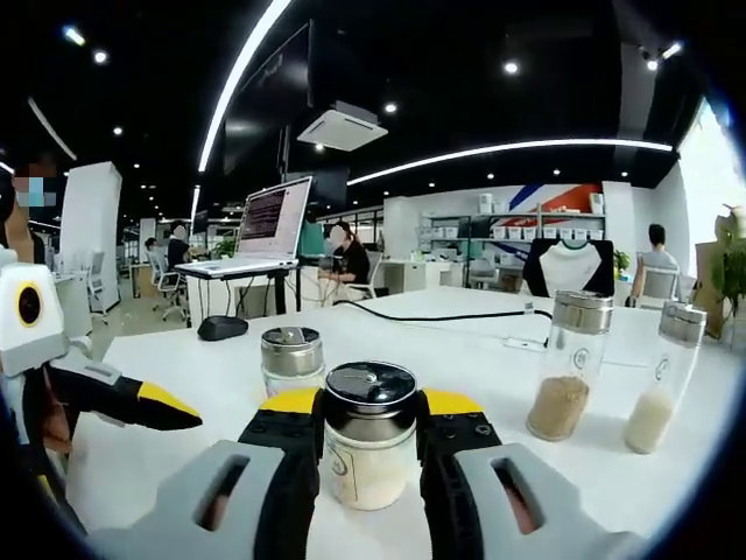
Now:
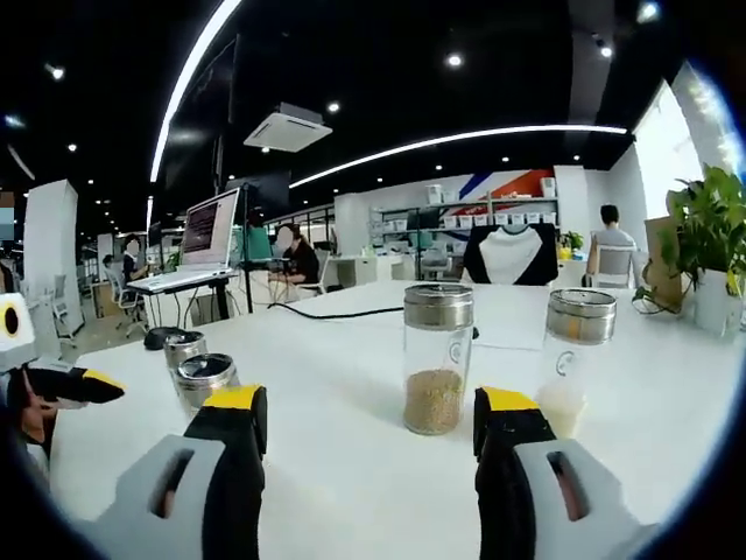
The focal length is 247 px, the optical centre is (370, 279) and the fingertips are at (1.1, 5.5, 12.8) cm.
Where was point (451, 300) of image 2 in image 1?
[597, 303]
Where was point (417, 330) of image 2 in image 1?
[566, 332]
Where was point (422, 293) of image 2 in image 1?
[572, 294]
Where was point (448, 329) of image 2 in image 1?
[591, 333]
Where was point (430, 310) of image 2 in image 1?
[576, 312]
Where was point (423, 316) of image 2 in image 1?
[571, 318]
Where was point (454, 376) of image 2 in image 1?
[580, 381]
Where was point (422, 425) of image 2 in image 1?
[551, 430]
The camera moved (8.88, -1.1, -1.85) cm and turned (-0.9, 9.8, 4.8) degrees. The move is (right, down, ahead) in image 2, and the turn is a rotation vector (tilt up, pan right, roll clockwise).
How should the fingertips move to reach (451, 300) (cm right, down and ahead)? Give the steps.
In image 1: (597, 303)
Lens distortion: too large to triangulate
Depth ≈ 15.9 cm
Right of the camera ≈ 5.4 cm
Down from the camera ≈ 1.4 cm
Offset = (right, down, depth) - fingertips = (5.4, 1.4, 15.9) - (1.1, 5.5, 12.8) = (4.3, -4.1, 3.1) cm
Would closing now pinch that exact spot? no
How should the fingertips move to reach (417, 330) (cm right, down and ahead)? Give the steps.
In image 1: (566, 332)
Lens distortion: too large to triangulate
Depth ≈ 17.0 cm
Right of the camera = (x - centre x) * depth / focal length = (417 - 370) * 17.0 / 247 = 3.2 cm
Down from the camera = (y - centre y) * depth / focal length = (330 - 279) * 17.0 / 247 = 3.5 cm
Offset = (right, down, depth) - fingertips = (3.2, 3.5, 17.0) - (1.1, 5.5, 12.8) = (2.1, -2.0, 4.2) cm
Would closing now pinch that exact spot? no
